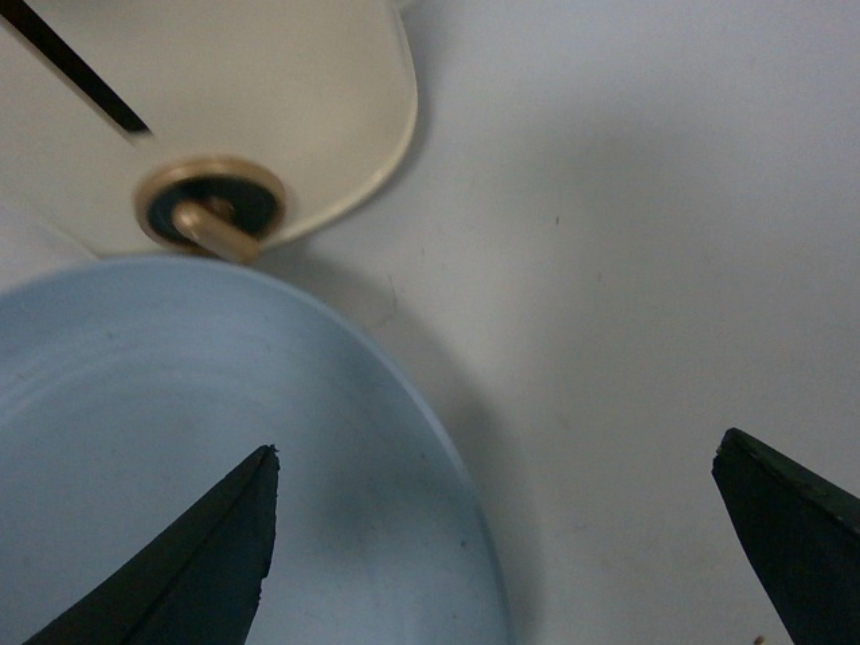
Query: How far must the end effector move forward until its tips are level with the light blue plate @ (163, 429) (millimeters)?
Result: Around 56 mm to go.
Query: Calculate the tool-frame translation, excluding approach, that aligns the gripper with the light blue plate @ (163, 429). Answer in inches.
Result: You'd move 3.7 in to the left and 1.7 in down.
